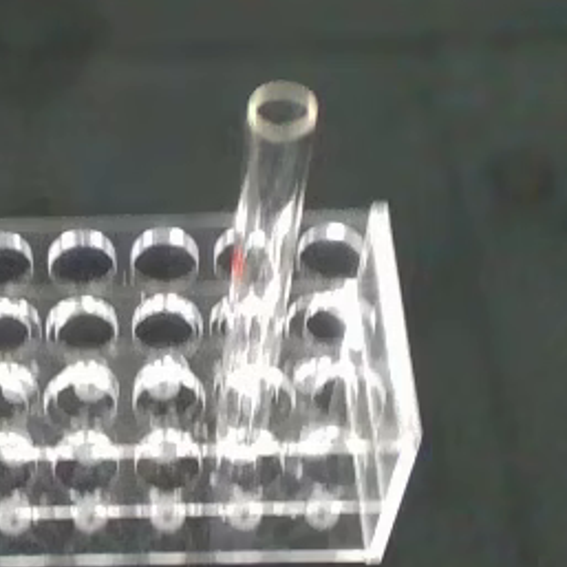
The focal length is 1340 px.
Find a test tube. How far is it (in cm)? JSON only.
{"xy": [279, 109], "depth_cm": 31.6}
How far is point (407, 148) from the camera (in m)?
0.502
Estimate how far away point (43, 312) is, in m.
0.387
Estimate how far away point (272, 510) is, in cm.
38.7
